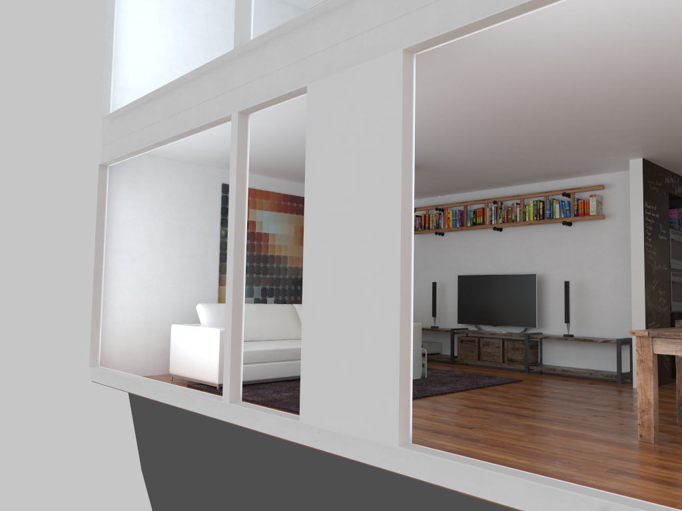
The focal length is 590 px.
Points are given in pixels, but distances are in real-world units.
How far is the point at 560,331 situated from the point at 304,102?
474cm

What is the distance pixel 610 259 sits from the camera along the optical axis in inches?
283

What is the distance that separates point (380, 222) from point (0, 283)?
219 inches

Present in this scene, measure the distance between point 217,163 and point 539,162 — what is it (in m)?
3.78

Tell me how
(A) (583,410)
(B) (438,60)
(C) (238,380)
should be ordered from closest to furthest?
(B) (438,60)
(C) (238,380)
(A) (583,410)

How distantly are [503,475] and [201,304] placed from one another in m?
4.44

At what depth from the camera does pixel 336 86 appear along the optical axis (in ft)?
11.6

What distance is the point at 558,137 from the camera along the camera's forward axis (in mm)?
5717

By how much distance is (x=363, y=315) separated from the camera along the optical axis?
10.7 ft

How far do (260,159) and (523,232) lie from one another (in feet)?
12.2

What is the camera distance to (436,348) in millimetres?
8824

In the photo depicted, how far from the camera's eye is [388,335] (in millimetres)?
3107

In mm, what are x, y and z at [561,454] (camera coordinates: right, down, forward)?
(1334, 1204, 3578)

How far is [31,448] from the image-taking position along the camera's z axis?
6502 mm

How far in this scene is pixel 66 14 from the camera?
7.14 m

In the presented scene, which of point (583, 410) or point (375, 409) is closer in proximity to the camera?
point (375, 409)

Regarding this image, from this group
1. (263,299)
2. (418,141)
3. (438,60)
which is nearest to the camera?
(438,60)

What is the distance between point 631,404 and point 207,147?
4886 mm

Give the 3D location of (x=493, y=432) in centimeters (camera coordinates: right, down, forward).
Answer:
(107, 124, 414)

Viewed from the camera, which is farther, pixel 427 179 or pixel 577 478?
pixel 427 179

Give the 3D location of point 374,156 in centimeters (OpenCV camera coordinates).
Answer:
(19, -55, 326)

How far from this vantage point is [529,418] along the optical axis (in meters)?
4.65
